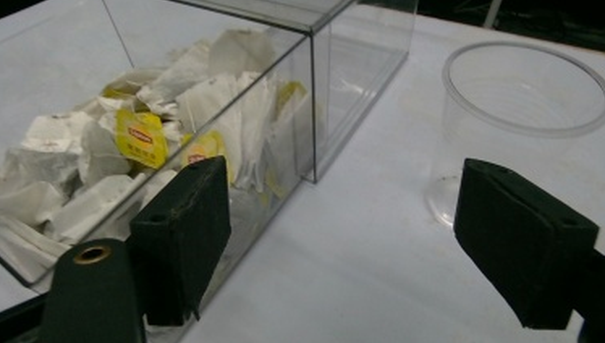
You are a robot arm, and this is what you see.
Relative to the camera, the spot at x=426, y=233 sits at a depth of 21.2 cm.
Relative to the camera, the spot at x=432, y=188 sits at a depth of 21.3 cm.
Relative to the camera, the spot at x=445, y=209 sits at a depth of 21.0 cm.
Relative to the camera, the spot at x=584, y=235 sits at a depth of 6.4 cm.
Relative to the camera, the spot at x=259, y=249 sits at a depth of 21.2 cm.
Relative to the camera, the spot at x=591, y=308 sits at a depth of 6.4 cm.
